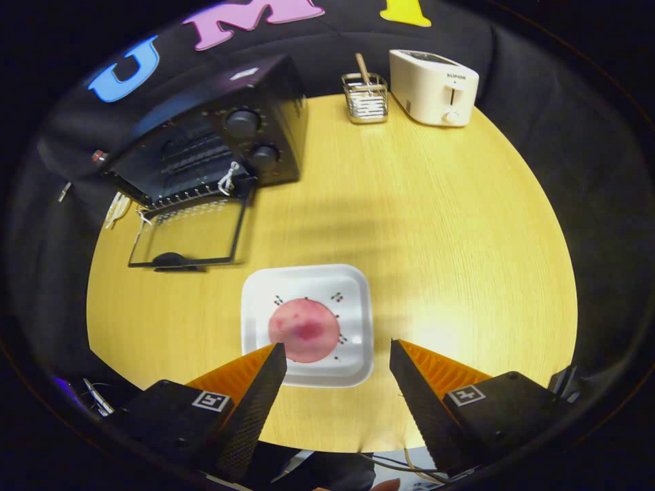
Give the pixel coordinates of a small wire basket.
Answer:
[366,99]

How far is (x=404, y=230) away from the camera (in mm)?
268

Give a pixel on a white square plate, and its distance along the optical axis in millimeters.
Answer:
(346,287), 254 millimeters

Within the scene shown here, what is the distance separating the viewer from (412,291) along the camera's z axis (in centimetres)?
23.7

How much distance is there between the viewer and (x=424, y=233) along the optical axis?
0.859ft

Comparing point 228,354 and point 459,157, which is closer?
point 228,354

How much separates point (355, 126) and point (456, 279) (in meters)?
0.353

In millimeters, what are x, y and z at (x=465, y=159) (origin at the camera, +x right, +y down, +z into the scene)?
(229, -170, 298)

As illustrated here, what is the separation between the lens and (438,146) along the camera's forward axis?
317 millimetres

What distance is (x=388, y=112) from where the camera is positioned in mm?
378

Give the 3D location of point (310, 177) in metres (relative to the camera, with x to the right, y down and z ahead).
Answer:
(-0.026, -0.120, 0.329)

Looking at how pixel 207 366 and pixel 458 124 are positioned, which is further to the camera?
pixel 458 124

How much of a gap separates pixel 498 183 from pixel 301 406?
0.465m

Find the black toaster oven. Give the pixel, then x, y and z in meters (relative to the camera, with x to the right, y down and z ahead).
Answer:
(215,146), at (-0.223, -0.227, 0.361)

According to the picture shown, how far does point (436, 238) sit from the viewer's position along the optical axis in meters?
0.256

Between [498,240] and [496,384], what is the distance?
9.97 inches

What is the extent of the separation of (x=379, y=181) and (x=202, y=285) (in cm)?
31.2

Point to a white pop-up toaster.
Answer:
(434, 87)

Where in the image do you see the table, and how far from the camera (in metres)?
(454,225), 0.258 metres

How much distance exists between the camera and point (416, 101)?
0.960ft

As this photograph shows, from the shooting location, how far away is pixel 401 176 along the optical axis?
0.302 meters

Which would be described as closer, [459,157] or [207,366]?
[207,366]
